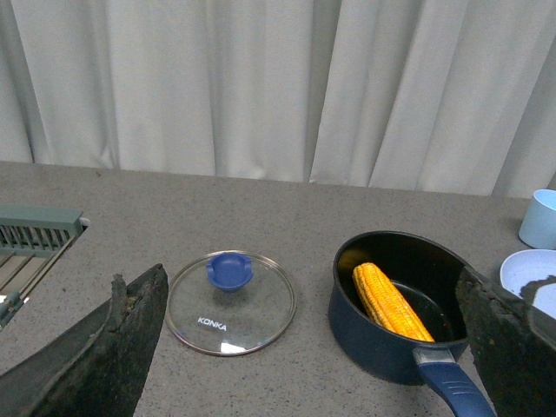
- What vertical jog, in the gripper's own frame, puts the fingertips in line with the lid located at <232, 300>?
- down by 25.2 cm
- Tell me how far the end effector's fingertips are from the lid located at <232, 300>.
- 36.3 cm
